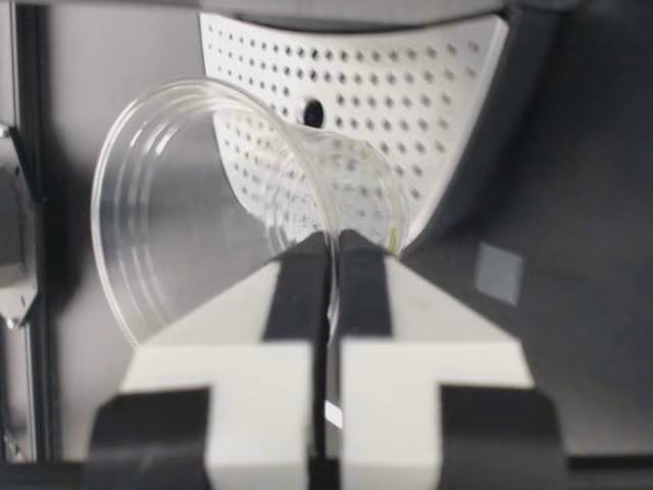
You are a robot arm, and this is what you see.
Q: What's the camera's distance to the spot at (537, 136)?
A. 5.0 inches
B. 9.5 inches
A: B
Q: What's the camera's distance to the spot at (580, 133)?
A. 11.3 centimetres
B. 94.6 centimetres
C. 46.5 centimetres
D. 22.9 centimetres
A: D
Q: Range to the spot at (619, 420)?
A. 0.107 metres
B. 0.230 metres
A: B
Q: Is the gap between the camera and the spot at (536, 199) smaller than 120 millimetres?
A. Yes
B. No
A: B
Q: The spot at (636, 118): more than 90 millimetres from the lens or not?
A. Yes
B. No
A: A
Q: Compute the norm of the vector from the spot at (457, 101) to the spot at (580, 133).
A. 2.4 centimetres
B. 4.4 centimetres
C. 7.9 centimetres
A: B
